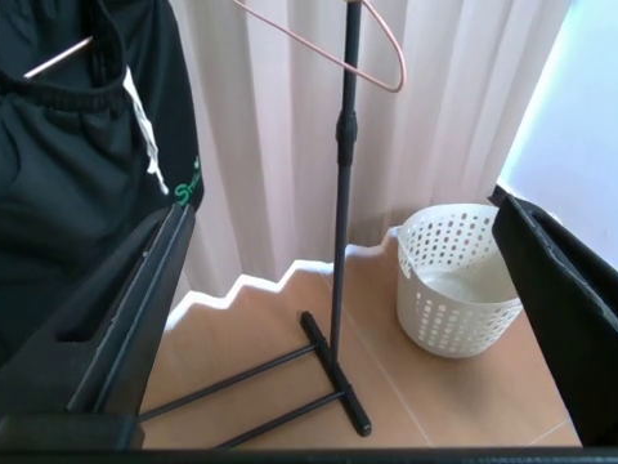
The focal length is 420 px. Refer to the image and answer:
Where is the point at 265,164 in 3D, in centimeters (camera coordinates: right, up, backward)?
(-11.6, 18.6, -116.1)

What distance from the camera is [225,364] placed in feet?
4.287

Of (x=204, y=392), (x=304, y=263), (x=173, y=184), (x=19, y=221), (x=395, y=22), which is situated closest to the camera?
(x=19, y=221)

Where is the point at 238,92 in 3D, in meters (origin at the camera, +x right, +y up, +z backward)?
(-0.166, 0.336, -1.012)

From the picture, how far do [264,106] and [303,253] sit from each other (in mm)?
649

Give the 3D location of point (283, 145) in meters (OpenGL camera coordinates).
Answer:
(-0.068, 0.246, -1.194)

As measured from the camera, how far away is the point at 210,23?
0.900 meters

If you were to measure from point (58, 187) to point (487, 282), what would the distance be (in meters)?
1.305

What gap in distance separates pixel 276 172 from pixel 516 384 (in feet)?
3.187

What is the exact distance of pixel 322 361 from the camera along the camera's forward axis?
130.9 cm

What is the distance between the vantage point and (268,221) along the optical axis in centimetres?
129.9

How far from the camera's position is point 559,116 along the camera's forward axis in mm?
1419

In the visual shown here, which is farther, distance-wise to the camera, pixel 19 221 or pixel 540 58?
pixel 540 58

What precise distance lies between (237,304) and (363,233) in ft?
1.742

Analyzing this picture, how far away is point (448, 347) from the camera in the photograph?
49.28 inches

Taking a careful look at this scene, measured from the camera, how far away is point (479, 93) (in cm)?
134.0

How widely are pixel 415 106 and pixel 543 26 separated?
0.469 m

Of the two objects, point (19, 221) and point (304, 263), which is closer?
point (19, 221)

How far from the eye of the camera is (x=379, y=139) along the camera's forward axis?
1.294 metres

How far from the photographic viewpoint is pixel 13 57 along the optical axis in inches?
17.61

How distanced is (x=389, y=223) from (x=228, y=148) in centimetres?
74.1

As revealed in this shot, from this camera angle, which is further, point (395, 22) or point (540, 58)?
point (540, 58)

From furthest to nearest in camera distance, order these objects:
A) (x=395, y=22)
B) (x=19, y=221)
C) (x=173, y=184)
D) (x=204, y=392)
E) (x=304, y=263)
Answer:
(x=304, y=263)
(x=204, y=392)
(x=395, y=22)
(x=173, y=184)
(x=19, y=221)
